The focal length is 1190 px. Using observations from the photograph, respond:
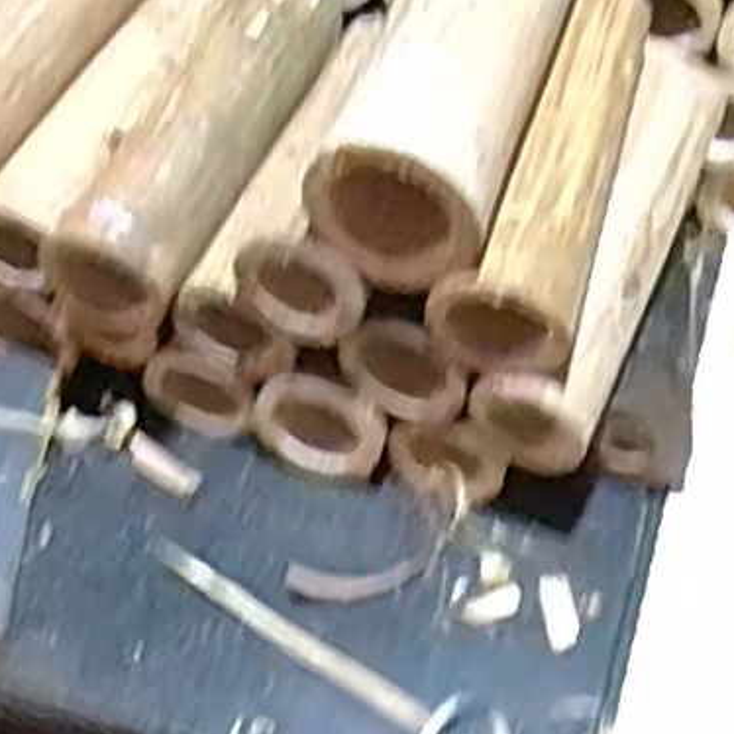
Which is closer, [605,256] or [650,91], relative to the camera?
[605,256]

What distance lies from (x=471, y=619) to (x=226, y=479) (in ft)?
0.380

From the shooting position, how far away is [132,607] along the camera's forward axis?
17.65 inches

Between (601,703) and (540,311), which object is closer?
(540,311)

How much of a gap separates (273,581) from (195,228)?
13.5 centimetres

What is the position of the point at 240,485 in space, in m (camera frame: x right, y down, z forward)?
(-0.051, 0.048, 0.485)

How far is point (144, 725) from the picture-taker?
42.2 centimetres

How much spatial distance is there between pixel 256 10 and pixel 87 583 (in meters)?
0.242

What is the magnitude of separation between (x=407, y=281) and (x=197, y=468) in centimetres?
14.9

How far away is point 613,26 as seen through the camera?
1.517 feet

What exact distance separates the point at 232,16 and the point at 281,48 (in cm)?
2.6

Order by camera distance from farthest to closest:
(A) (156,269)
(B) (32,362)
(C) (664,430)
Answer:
(B) (32,362) → (C) (664,430) → (A) (156,269)

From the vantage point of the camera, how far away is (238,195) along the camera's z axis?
0.464 m

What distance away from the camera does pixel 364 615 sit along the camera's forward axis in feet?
1.448

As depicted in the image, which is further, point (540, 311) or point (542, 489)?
point (542, 489)

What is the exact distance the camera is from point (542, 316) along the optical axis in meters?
0.383

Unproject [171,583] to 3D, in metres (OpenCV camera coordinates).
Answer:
(-0.074, 0.082, 0.453)

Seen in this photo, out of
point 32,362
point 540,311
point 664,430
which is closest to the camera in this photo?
point 540,311

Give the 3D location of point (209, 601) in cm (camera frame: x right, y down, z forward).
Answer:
(-5.9, 8.7, 44.6)

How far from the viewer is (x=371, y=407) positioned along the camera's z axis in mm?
449

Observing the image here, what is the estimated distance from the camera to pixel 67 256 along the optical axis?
0.427 metres

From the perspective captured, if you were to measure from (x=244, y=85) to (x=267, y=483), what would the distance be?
0.161 meters

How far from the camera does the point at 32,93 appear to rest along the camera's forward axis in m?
0.473
